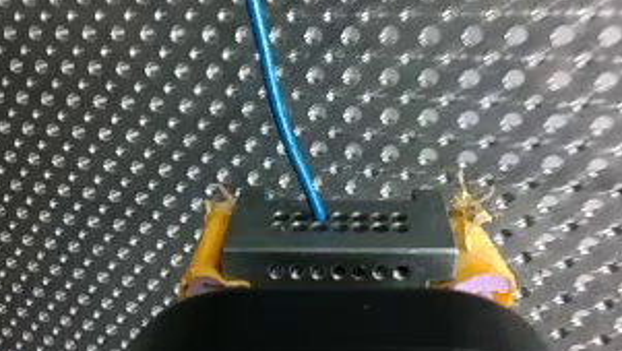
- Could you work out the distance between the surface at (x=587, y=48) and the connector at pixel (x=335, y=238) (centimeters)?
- Approx. 20.2 cm
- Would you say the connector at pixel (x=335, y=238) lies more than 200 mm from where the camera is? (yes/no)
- No
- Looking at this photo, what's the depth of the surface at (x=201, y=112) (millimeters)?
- Approx. 357 mm
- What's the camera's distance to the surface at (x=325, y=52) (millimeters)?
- Approx. 319 mm
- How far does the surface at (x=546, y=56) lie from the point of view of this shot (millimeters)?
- Approx. 280 mm
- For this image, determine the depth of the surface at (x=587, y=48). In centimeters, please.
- Approx. 27.3 cm
